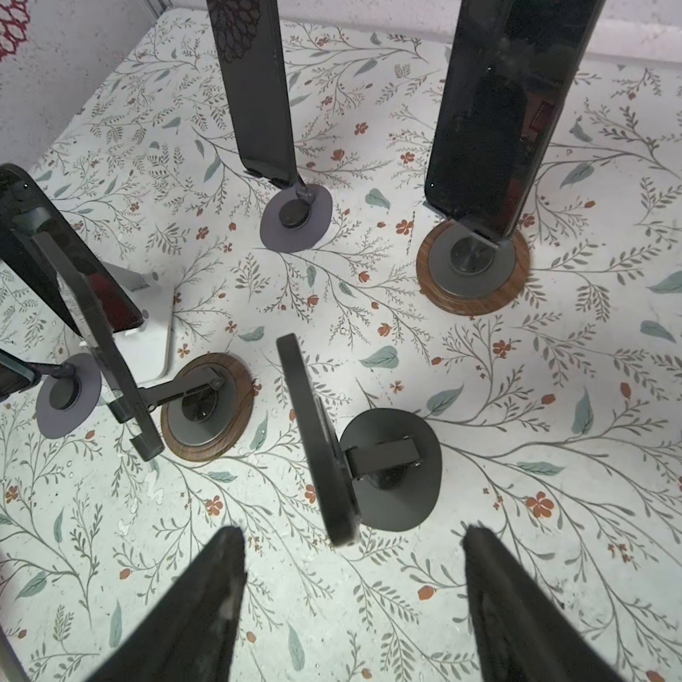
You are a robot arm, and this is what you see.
Q: Vector, fingertips to the phone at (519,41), camera axes x right, y up, z backward, inches.
A: (3.3, 7.4, -3.9)
